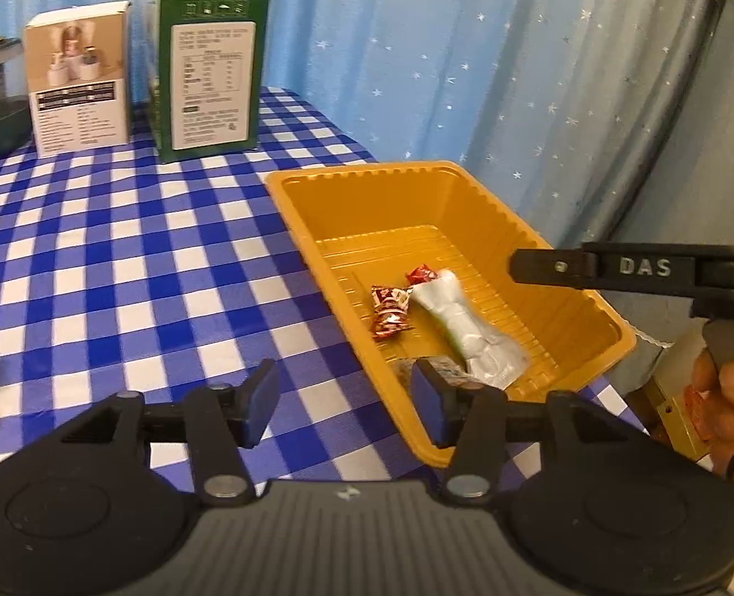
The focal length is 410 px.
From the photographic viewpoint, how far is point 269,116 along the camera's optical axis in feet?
1.871

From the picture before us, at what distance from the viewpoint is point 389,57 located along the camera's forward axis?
2.385 ft

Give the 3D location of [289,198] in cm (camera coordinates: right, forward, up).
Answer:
(-6.6, 34.3, 8.4)

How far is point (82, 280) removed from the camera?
284mm

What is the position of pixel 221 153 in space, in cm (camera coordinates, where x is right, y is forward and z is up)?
(-17.6, 46.0, 17.3)

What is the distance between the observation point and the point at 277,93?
2.155 ft

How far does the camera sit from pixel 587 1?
0.651 m

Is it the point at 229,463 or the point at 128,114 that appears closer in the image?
the point at 229,463

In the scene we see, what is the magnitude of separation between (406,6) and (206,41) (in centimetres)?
48.3

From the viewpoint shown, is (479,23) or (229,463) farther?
(479,23)

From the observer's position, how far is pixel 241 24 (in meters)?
0.359

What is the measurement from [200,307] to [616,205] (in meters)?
1.170

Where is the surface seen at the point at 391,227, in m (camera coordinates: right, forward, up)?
(0.025, 0.415, 0.071)

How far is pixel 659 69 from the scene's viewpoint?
0.770 meters

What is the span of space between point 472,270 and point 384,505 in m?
0.359

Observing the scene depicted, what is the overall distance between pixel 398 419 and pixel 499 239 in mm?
235

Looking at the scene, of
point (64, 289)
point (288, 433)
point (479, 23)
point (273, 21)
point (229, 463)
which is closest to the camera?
point (229, 463)

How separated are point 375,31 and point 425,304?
63.0cm

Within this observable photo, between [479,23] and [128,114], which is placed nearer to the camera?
[128,114]

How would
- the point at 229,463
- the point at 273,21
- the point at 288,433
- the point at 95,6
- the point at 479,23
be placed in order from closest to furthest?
1. the point at 229,463
2. the point at 288,433
3. the point at 95,6
4. the point at 273,21
5. the point at 479,23

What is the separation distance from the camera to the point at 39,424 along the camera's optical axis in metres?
0.196

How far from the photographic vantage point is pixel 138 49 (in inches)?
17.36

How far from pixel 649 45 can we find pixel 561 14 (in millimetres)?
300
